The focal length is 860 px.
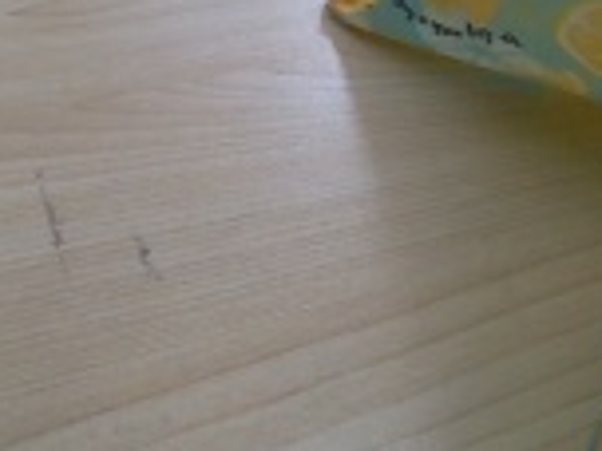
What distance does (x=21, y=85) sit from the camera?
10.29 inches

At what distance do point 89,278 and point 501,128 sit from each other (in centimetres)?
13.9

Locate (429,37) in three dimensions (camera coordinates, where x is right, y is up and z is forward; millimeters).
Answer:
(42, 63, 292)

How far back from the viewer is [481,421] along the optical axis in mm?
205

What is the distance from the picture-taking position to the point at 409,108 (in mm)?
279

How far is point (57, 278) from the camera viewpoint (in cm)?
21.3

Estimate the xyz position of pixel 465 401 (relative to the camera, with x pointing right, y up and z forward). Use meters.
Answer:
(0.038, -0.041, 0.208)

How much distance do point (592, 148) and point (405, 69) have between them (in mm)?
64

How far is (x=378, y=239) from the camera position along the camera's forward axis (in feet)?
0.784

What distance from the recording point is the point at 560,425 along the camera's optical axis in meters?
0.208

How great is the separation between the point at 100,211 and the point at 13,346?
0.158 ft

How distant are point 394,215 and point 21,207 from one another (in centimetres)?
10.3

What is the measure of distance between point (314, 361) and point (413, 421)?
0.026 meters

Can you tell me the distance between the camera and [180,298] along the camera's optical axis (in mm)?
215

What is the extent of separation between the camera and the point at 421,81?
0.951 ft

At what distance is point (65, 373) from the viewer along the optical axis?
195mm

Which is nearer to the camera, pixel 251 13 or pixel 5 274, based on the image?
pixel 5 274

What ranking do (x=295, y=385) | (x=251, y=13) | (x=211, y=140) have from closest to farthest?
(x=295, y=385)
(x=211, y=140)
(x=251, y=13)

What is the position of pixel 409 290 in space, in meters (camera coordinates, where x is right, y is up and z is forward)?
(0.027, -0.017, 0.229)

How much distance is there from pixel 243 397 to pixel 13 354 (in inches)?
2.17

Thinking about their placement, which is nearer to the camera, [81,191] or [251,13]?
[81,191]

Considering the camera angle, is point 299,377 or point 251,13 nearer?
point 299,377

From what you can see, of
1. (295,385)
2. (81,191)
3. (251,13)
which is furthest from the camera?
(251,13)
